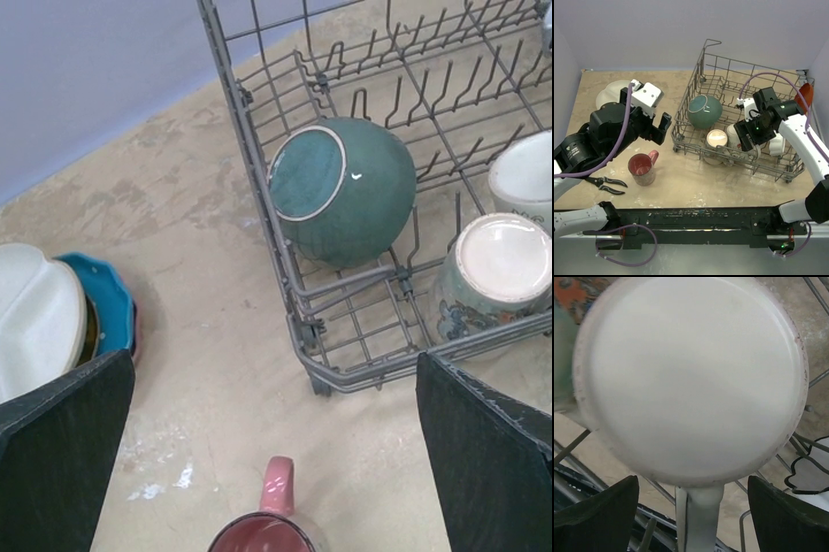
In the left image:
Measured left/right from the fingertips, the teal bowl near [344, 190] sits 5 cm to the right.
The approach-axis offset between the TCP and the teal bowl near [344, 190] is 27 cm.
